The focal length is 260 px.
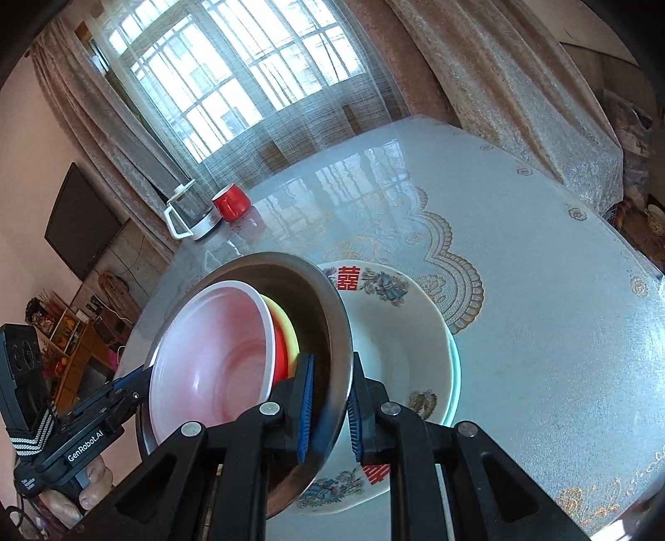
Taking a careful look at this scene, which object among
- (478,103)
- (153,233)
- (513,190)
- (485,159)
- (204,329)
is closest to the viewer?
(204,329)

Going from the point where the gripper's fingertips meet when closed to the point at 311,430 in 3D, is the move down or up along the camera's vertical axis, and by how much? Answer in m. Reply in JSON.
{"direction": "down", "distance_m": 0.020}

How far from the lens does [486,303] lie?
0.19m

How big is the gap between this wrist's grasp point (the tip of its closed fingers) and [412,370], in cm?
5.8

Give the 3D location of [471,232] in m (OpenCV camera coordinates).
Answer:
(0.162, -0.065, 0.249)

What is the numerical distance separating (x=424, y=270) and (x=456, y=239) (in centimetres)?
5.6

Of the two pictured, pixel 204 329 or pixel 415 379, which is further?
pixel 204 329

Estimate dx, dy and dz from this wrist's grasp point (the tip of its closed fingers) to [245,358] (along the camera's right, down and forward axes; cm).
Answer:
(-6.0, 1.3, 4.1)

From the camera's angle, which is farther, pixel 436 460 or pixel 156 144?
pixel 156 144

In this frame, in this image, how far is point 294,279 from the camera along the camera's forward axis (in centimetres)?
15.0

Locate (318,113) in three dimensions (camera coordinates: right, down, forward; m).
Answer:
(-0.037, -0.720, 0.862)

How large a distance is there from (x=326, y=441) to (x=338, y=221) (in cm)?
34.9

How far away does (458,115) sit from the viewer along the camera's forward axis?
678mm

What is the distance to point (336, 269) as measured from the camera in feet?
0.74

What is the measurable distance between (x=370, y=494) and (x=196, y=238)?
79.2cm

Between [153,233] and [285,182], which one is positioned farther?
[153,233]

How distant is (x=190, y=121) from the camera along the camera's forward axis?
3.446ft

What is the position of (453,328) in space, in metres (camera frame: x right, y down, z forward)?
(0.105, 0.032, 0.193)

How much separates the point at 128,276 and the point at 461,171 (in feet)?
6.81

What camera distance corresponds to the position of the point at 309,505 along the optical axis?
0.11 meters

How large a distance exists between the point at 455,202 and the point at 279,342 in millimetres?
296

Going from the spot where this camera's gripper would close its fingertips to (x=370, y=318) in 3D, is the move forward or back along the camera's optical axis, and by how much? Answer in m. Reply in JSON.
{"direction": "forward", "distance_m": 0.068}

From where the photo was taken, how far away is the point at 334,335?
11.3 centimetres

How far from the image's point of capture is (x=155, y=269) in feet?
4.86

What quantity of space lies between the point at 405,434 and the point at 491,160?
1.433 ft

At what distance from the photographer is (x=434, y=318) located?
152mm

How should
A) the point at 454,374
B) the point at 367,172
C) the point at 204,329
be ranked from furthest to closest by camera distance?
the point at 367,172 > the point at 204,329 > the point at 454,374
